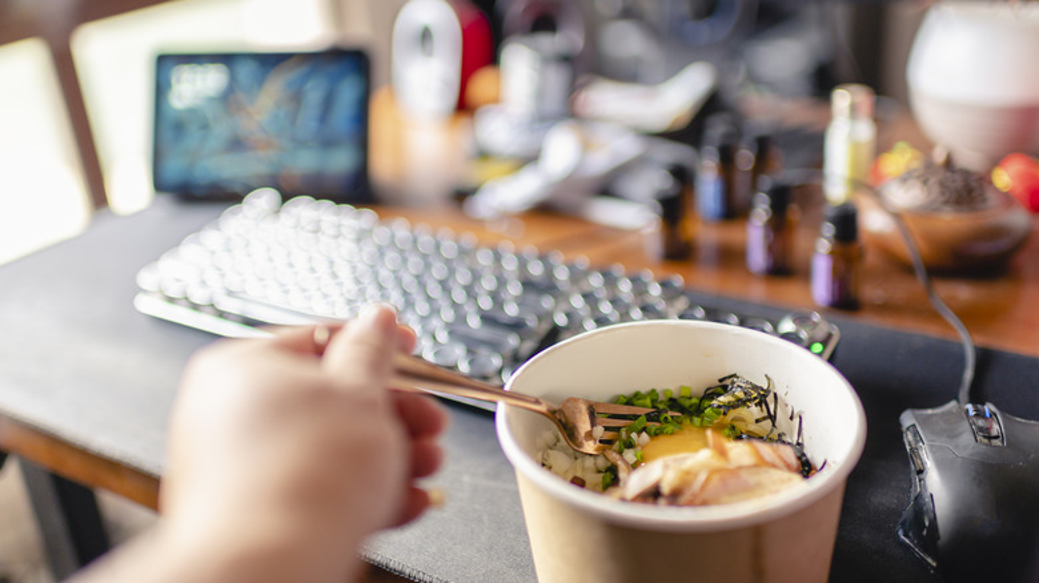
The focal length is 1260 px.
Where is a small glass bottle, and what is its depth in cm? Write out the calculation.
Location: (849, 143)
Endpoints: (839, 204), (857, 84)
Apparent size = √((857 - 839)² + (204 - 84)²) = 121 px
True size ≈ 9.2 cm
Distance from the camera = focal length × true size / apparent size = 1260 × 9.2 / 121 = 95.8 cm
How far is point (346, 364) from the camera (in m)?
0.474
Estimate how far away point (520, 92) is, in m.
1.198
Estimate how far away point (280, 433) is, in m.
0.448
